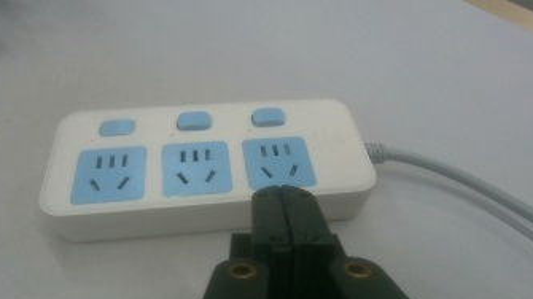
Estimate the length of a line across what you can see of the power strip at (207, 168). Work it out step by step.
Physical size ≈ 16.4 cm
Edge pixels: (45, 179), (367, 158)
Apparent size = sqrt((367 - 45)^2 + (179 - 158)^2) = 323 px
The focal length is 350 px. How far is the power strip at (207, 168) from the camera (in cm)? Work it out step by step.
Distance from the camera = focal length * physical size / apparent size = 350 * 16.4 / 323 = 17.8 cm
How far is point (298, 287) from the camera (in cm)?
8.0
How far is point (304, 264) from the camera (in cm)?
8.0
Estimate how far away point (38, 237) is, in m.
0.181
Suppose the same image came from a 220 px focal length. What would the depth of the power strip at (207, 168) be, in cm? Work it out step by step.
Distance from the camera = focal length * physical size / apparent size = 220 * 16.4 / 323 = 11.2 cm
